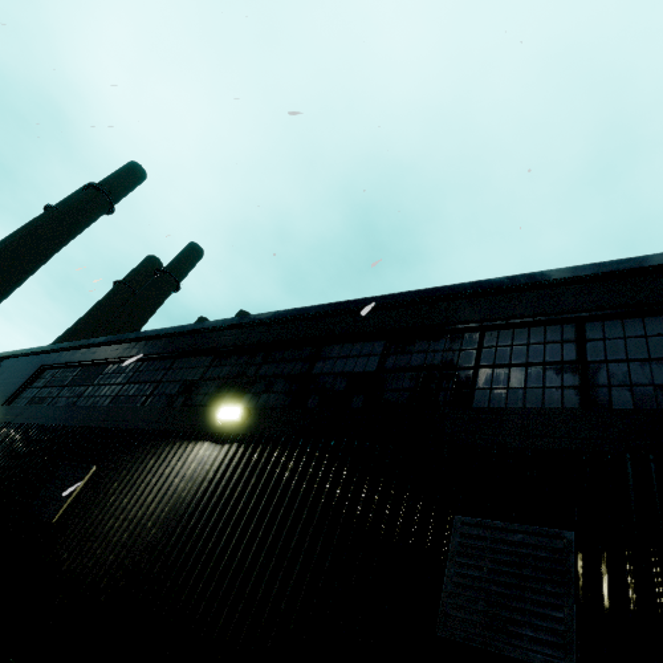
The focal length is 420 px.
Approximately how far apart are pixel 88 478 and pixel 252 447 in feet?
11.2

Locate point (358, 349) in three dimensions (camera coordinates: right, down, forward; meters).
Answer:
(0.44, 0.29, 6.81)

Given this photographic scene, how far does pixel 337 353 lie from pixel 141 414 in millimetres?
4021

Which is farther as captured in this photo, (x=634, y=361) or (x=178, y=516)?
(x=178, y=516)

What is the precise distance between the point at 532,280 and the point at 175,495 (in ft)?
19.0

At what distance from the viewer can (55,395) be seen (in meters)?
10.9

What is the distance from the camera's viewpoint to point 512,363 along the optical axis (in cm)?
523

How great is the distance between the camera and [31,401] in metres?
11.4

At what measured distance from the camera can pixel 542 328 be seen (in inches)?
214

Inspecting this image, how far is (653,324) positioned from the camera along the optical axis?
476cm

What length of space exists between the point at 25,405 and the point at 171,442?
7001 millimetres

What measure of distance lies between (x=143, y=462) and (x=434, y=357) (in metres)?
4.92

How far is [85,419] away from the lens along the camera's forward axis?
8884 mm

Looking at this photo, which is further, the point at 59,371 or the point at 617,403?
the point at 59,371

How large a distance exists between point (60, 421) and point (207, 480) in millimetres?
5453

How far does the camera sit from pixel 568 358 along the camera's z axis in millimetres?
4922

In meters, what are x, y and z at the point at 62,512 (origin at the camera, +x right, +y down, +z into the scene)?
(-4.34, 2.94, 6.85)

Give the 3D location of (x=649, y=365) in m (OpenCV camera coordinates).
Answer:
(3.37, 0.36, 4.41)

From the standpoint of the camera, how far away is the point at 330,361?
690 centimetres

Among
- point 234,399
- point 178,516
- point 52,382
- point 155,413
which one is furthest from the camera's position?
point 52,382

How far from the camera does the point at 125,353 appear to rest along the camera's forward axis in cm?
1053

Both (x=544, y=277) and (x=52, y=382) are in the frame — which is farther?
(x=52, y=382)

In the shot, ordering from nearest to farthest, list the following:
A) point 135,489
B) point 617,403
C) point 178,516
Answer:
point 617,403, point 178,516, point 135,489
